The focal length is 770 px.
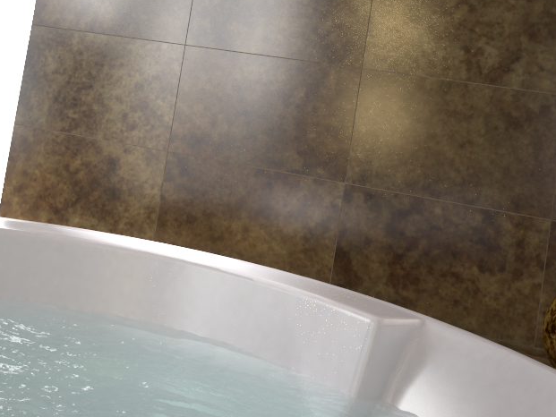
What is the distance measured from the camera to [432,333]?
4.62 feet

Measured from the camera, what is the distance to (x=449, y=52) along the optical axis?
7.58 feet

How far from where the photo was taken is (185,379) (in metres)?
1.30

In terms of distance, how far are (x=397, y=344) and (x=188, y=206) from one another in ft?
4.12

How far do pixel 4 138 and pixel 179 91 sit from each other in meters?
1.44

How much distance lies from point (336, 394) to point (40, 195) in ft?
5.28

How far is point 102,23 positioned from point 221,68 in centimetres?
46

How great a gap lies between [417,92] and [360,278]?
1.92 feet

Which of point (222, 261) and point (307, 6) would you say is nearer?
point (222, 261)

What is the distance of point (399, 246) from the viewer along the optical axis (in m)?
2.39

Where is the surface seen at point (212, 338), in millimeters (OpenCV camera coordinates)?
(-128, 245, 1552)

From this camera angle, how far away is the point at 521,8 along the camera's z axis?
2257 millimetres

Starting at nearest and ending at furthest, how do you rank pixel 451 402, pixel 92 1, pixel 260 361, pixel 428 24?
pixel 451 402
pixel 260 361
pixel 428 24
pixel 92 1

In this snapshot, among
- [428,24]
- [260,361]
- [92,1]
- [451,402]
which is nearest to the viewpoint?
[451,402]

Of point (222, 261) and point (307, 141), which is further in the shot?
point (307, 141)

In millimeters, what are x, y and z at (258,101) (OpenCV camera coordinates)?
(-62, -339, 2456)

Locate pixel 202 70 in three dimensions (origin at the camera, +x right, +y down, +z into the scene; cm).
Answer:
(-24, -45, 249)

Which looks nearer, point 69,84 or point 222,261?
point 222,261

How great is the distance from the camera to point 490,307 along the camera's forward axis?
2347 mm

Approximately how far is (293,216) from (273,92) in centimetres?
39

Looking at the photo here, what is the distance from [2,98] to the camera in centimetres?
352

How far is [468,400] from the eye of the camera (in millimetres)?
1293

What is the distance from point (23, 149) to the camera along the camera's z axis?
8.72 ft
